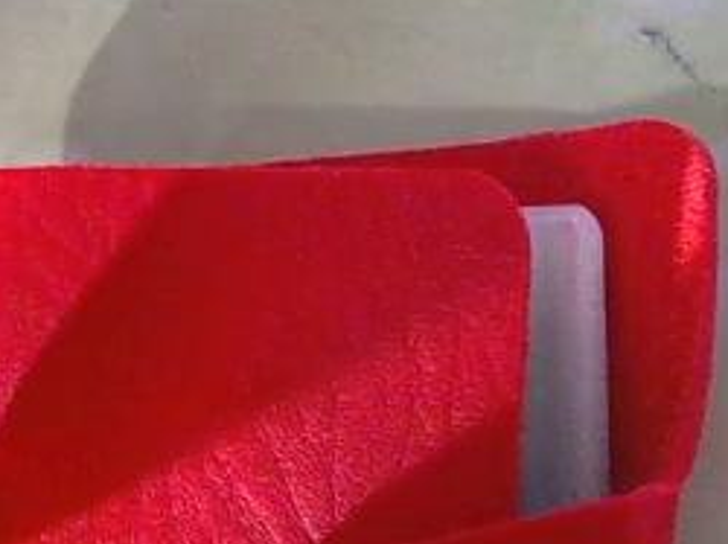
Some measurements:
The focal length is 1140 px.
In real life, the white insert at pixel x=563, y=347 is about 2.3 cm long.
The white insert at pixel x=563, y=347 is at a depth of 8.7 cm.
